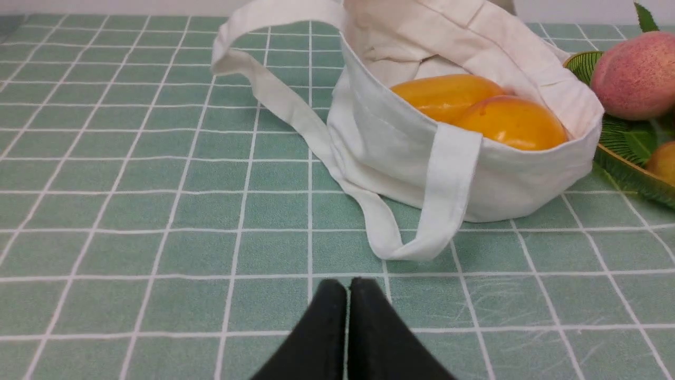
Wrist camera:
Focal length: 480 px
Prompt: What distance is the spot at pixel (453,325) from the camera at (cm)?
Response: 27.0

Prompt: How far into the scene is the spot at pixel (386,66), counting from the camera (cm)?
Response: 42.0

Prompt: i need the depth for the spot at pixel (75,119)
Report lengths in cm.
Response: 39.6

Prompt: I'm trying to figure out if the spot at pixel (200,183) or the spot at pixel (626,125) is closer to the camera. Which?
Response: spot at pixel (200,183)

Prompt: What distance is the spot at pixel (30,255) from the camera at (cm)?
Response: 29.1

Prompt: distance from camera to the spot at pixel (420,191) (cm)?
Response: 32.1

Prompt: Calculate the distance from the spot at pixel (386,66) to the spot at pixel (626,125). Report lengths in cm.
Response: 22.1

